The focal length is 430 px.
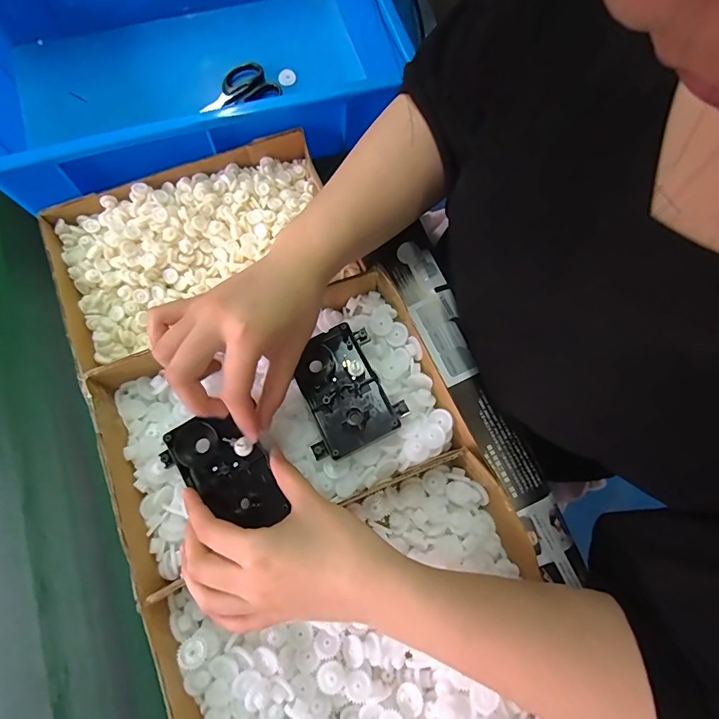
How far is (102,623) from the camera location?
34.9cm

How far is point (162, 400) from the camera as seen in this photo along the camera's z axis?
37.4cm

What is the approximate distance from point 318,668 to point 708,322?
420 millimetres

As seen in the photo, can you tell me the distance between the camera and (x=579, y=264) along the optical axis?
0.43 metres

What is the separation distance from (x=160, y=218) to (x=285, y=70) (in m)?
0.24

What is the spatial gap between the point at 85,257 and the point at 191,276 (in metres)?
0.09

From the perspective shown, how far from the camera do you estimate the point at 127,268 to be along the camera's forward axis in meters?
0.39

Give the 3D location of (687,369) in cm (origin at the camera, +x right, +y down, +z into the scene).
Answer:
(27.8, 0.9, 36.7)

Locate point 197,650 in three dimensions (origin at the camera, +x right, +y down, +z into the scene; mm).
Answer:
(-115, 207, 307)

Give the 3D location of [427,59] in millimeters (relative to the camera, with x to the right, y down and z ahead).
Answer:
(52, -229, 330)

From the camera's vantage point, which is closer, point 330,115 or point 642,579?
point 642,579

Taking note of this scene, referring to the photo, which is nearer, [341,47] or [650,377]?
[650,377]

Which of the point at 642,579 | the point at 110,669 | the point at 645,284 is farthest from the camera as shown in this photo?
the point at 645,284

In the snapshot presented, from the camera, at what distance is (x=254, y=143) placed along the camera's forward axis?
0.41 meters

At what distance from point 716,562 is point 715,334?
18.8 cm

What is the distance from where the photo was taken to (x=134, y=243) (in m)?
0.39

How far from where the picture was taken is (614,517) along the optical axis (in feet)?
1.13

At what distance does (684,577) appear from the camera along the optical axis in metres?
0.28

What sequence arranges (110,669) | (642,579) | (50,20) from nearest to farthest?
(642,579) < (110,669) < (50,20)

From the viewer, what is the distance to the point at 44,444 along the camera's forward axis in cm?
38.2

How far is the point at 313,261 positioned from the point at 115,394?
212mm

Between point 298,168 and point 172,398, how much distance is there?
0.26m

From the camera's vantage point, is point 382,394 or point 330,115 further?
point 330,115
